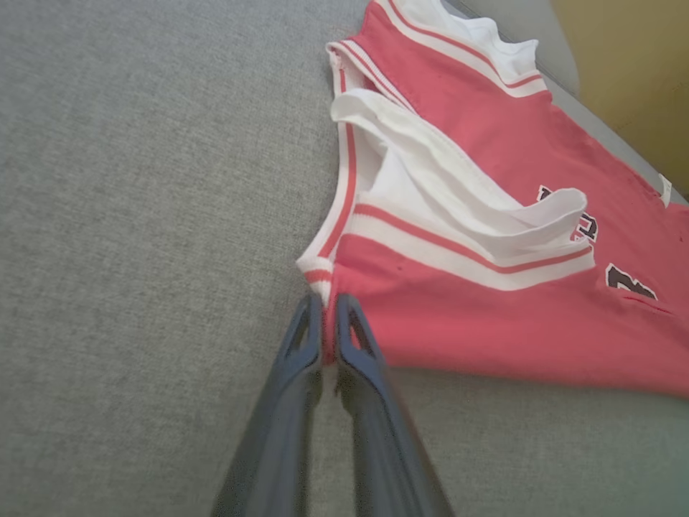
1. By how much does the camera's distance to the spot at (525, 305) exceed its distance to the spot at (425, 421)?
A) 0.027 m
B) 0.040 m
C) 0.088 m
D) 0.059 m
A)
2. I need to know: is the spot at (682, 413) nearer the camera than the mustard-yellow panel located at (672, 72) is?
A) Yes
B) No
A)
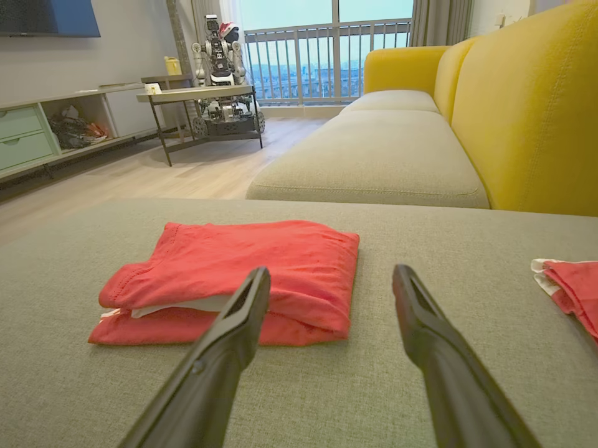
3. By how much does the camera's distance to the yellow backrest located at (582, 100) exceed its distance to the spot at (302, 286)?
A) 0.208 m
B) 0.115 m
A)
4. I need to know: is the spot at (162, 79) nearer the camera than the spot at (391, 409) is?
A) No
B) Yes
A)
